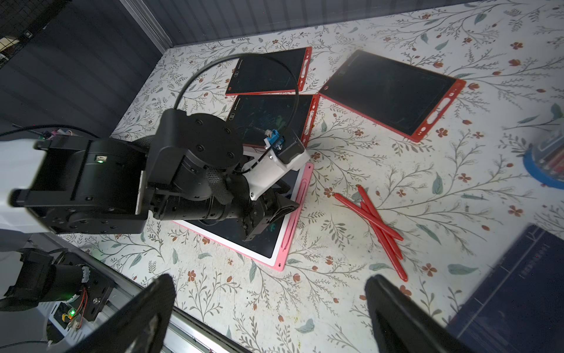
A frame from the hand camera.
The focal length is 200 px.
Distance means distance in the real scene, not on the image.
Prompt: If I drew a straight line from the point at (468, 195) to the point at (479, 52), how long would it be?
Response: 27.3 centimetres

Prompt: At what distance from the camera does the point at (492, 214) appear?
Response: 26.5 centimetres

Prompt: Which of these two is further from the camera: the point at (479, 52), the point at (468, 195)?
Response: the point at (479, 52)

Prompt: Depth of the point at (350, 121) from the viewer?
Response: 39.5 centimetres

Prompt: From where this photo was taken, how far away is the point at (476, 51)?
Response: 36.9 centimetres

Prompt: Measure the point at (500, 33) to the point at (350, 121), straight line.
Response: 31.0 centimetres

